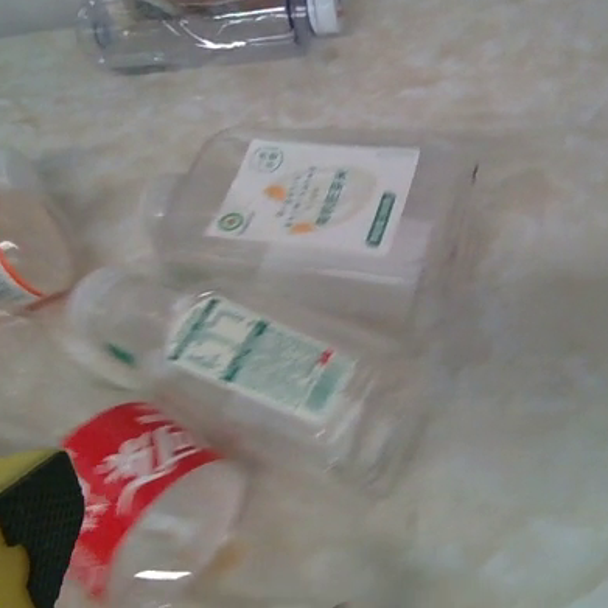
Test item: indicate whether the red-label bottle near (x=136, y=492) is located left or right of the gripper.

left

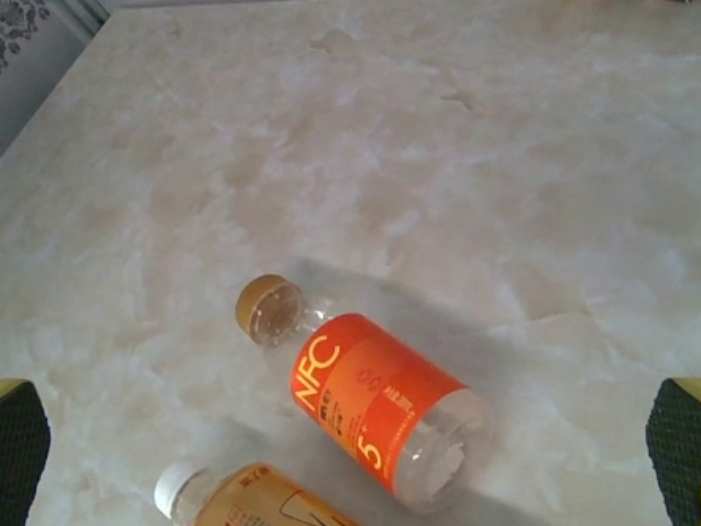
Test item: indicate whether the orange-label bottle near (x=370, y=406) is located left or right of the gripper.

right

